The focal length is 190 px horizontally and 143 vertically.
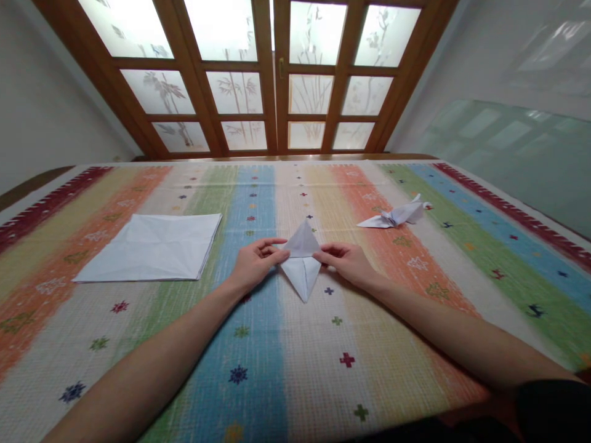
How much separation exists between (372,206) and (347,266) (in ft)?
0.983

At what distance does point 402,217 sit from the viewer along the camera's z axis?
17.79 inches

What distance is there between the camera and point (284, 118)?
1.856 meters

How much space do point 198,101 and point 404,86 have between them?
1747 millimetres

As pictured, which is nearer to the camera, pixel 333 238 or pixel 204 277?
pixel 204 277

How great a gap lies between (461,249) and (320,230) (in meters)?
0.321

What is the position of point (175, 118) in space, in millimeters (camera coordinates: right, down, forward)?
(-1061, -1200, 1689)

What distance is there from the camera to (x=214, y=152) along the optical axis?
2081 mm

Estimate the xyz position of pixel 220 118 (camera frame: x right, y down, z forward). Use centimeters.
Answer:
(-68.5, -124.6, 174.7)

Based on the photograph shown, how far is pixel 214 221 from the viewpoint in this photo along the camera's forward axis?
448 mm

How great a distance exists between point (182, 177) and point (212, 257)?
0.413m

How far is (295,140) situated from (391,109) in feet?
3.165

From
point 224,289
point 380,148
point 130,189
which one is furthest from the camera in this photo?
point 380,148

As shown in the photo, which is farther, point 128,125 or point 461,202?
point 128,125

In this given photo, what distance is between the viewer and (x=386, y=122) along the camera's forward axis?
1.925m

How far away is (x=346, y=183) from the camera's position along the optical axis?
62.4 cm

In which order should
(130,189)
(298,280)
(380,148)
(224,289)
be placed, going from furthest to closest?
(380,148)
(130,189)
(298,280)
(224,289)

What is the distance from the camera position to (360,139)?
2.120m

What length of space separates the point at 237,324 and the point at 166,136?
229.6 cm

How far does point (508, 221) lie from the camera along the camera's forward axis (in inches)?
20.48

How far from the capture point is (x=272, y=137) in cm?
199.7

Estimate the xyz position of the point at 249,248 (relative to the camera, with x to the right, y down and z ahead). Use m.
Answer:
(-0.078, 0.060, 0.324)

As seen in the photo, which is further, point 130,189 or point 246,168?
point 246,168
